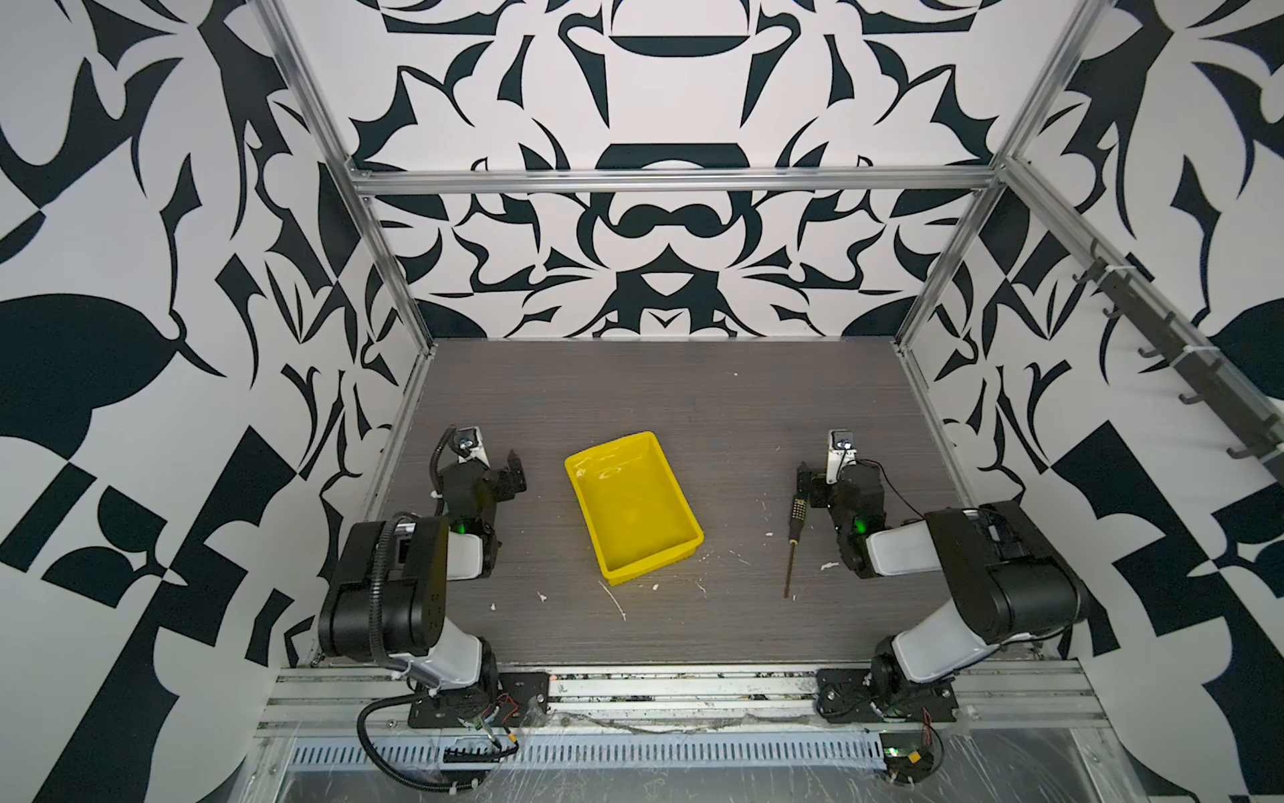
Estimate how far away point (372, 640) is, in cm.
43.1
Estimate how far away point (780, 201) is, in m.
1.010
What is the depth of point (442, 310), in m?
1.211
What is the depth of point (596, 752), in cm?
71.6
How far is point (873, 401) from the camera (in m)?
1.120
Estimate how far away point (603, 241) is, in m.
1.070
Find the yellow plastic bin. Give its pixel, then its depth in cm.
(636, 516), 95.5 cm
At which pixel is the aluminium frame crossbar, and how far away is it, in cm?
(352, 181), 93.5 cm
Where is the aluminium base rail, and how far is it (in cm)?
(288, 699), 76.7 cm
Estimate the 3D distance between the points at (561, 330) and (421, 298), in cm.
32.9
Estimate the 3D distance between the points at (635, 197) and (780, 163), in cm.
28.2
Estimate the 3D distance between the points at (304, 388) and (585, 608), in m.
0.598
